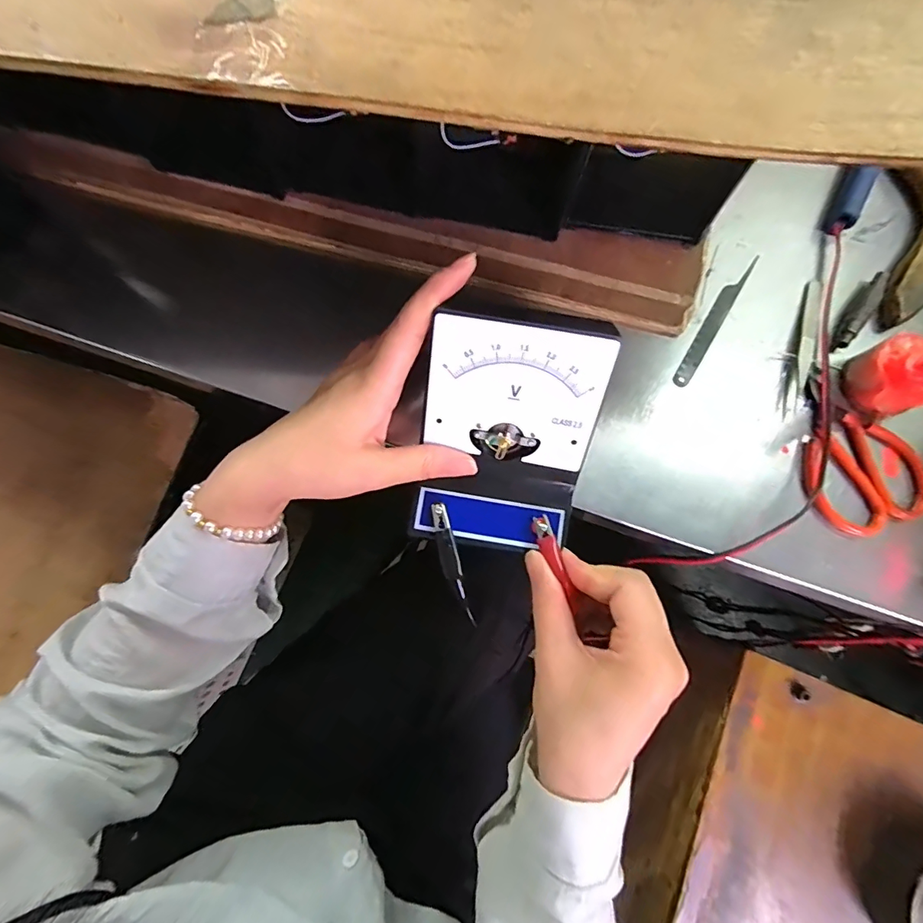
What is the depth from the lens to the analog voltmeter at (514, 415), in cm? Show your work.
Edges: (531, 320), (508, 550)
Actual size across the view ~ 12.8 cm
Size in the image = sqrt((531 - 508)**2 + (550 - 320)**2) = 231 px
Focal length ~ 460 px
Distance from the camera = focal length * actual size / size in the image = 460 * 12.8 / 231 = 25.5 cm
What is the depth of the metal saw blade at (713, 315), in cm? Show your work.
Edges: (754, 257), (681, 387)
Actual size across the view ~ 10.8 cm
Size in the image = sqrt((754 - 681)**2 + (387 - 257)**2) = 149 px
Distance from the camera = focal length * actual size / size in the image = 460 * 10.8 / 149 = 33.3 cm
